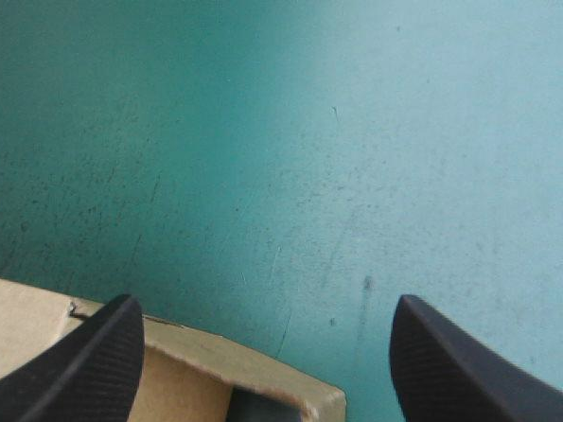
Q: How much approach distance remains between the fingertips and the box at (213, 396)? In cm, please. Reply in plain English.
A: The approach-axis offset between the TCP and the box at (213, 396) is 15.6 cm.
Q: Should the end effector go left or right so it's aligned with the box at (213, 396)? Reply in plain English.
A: Compared with the jaws, the box at (213, 396) is off to the left.
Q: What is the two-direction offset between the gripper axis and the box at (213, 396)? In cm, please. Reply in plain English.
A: The alignment correction needed for the box at (213, 396) in gripper coordinates is 3.4 cm to the left and 16.8 cm down.
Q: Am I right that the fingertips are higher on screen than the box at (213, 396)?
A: Yes.
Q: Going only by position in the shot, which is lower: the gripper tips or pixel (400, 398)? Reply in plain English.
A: Pixel (400, 398) is lower in the shot.
